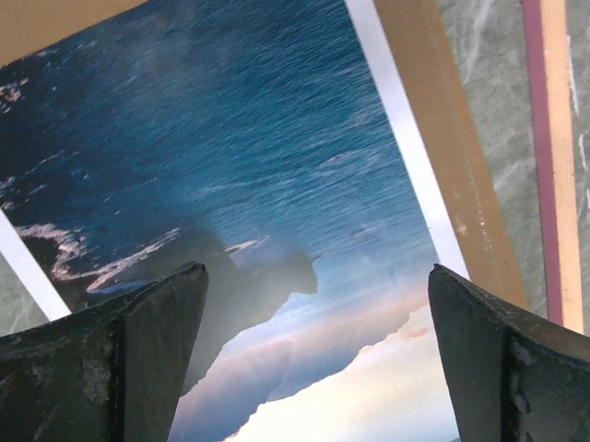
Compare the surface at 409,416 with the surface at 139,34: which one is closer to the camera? the surface at 139,34
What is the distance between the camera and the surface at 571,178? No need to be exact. about 27 centimeters
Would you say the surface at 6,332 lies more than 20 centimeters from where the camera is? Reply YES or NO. YES
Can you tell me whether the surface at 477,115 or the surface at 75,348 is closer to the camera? the surface at 75,348
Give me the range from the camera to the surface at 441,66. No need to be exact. about 25 centimeters
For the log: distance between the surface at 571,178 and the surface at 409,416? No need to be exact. about 23 centimeters
